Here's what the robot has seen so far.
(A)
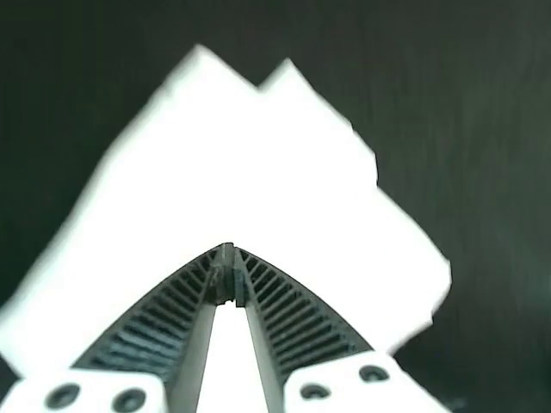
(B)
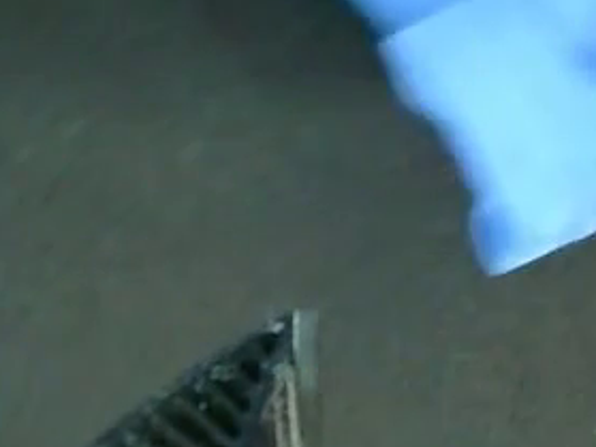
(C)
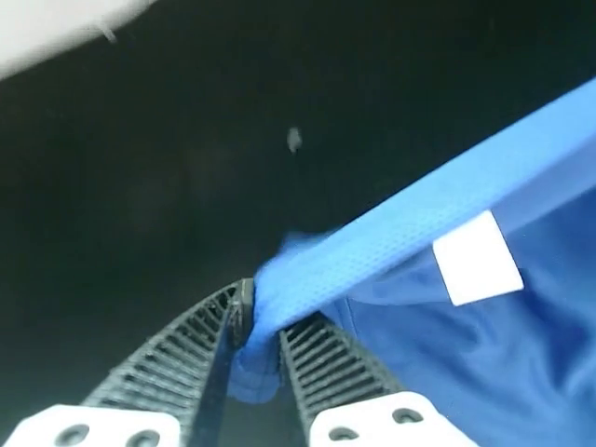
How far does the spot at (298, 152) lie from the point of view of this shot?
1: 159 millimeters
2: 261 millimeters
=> 2
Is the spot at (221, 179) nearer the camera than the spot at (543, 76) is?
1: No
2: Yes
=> 1
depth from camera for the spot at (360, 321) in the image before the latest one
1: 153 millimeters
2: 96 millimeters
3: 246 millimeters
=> 3
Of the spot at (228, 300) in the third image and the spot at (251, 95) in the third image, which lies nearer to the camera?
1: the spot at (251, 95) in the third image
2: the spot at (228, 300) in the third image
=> 2
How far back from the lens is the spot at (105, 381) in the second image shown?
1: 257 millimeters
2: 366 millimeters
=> 1
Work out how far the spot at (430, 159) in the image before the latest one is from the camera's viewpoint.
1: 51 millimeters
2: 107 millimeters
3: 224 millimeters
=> 3
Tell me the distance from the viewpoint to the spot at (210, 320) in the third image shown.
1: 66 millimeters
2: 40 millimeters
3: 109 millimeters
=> 3
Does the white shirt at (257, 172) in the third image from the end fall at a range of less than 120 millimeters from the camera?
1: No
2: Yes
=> 1
